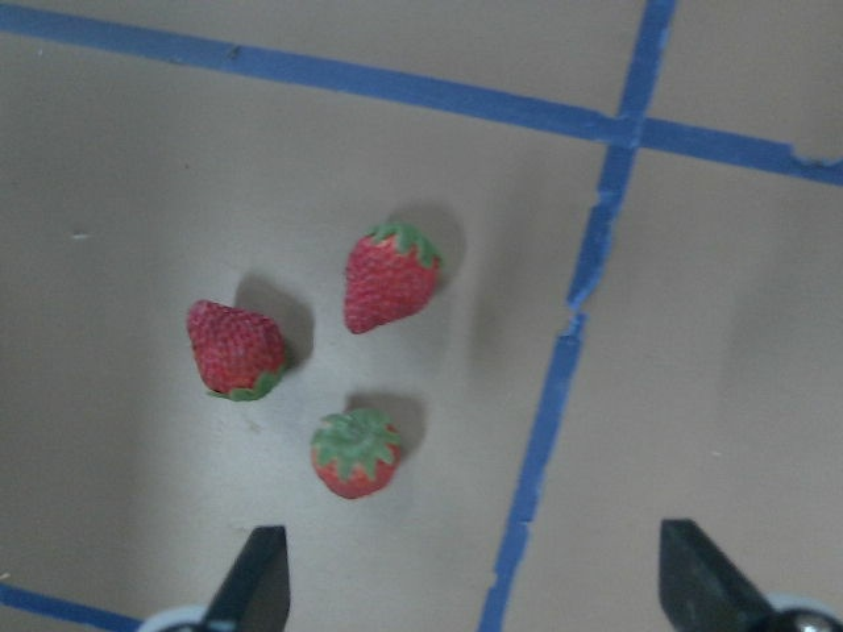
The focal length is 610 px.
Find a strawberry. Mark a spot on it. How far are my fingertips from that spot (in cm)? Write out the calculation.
Where the fingertips would meet: pixel (469, 538), depth ≈ 16.0 cm
Strawberry: pixel (393, 263), depth ≈ 19.3 cm
Forward = object depth − fingertip depth = 19.3 − 16.0 = 3.3 cm
Right of the fingertips ≈ -2.2 cm
Down from the fingertips ≈ -7.5 cm
Straight-line distance = √(forward² + right² + down²) = √(3.3² + (-2.2)² + (-7.5)²) = 8.5 cm
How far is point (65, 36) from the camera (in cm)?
21.8
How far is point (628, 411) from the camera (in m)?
0.222
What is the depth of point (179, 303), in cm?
23.3
